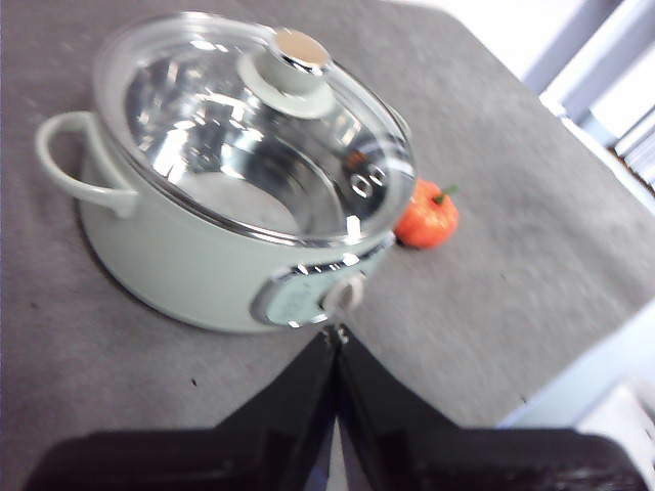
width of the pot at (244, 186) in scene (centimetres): 23.2
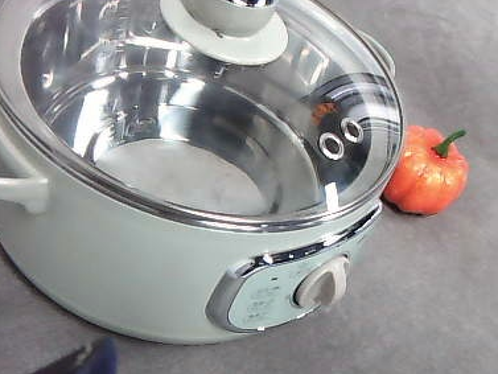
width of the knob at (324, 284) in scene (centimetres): 3.4
